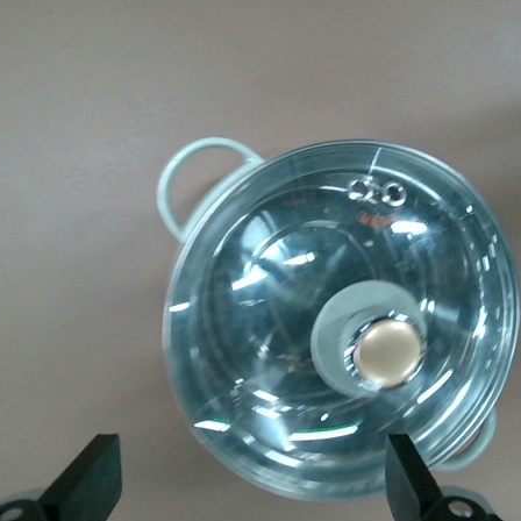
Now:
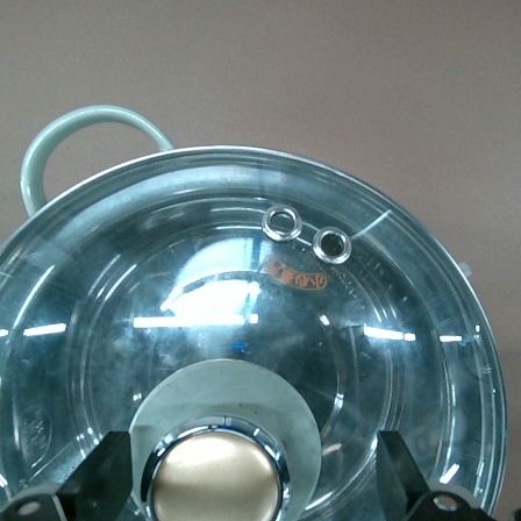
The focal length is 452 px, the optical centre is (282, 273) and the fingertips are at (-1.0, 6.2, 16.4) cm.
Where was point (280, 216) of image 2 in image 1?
[359, 184]
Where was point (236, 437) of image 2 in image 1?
[388, 321]
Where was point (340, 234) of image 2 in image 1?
[397, 185]
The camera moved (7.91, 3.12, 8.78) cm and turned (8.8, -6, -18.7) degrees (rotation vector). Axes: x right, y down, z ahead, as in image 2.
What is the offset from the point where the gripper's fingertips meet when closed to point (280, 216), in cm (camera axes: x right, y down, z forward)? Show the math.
Match in image 1: (359, 184)
Lens distortion: small
Corrected for the turn = (359, 184) rotated by (-8.8, 6, 18.7) degrees = (420, 289)
Parallax in x = 420 - 280 = 140 px
Pixels from centre = 420 - 282 = 138 px
Depth = (focal length * move right - pixels from centre * move ahead) / parallax = (452 * 7.91 - 138 * 8.78) / 140 = (3575.32 - 1211.64) / 140 = 2363.68 / 140 = 16.9 cm
Right of the camera = (x - centre x) * depth / focal length = (280 - 282) * 16.9 / 452 = -0.1 cm
Down from the camera = (y - centre y) * depth / focal length = (216 - 273) * 16.9 / 452 = -2.1 cm
Offset = (right, down, depth) - fingertips = (-0.1, -2.1, 16.9) - (-1.0, 6.2, 16.4) = (0.9, -8.3, 0.5) cm
Between the fingers? no
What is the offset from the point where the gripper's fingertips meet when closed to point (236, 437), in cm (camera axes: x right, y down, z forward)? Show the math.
Match in image 1: (388, 321)
Lens distortion: small
Corrected for the turn = (388, 321) rotated by (-8.8, 6, 18.7) degrees = (409, 436)
Parallax in x = 409 - 236 = 173 px
Pixels from centre = 409 - 282 = 127 px
Depth = (focal length * move right - pixels from centre * move ahead) / parallax = (452 * 7.91 - 127 * 8.78) / 173 = (3575.32 - 1115.06) / 173 = 2460.26 / 173 = 14.2 cm
Right of the camera = (x - centre x) * depth / focal length = (236 - 282) * 14.2 / 452 = -1.4 cm
Down from the camera = (y - centre y) * depth / focal length = (437 - 273) * 14.2 / 452 = 5.2 cm
Offset = (right, down, depth) - fingertips = (-1.4, 5.2, 14.2) - (-1.0, 6.2, 16.4) = (-0.4, -1.0, -2.2) cm
Between the fingers? maybe
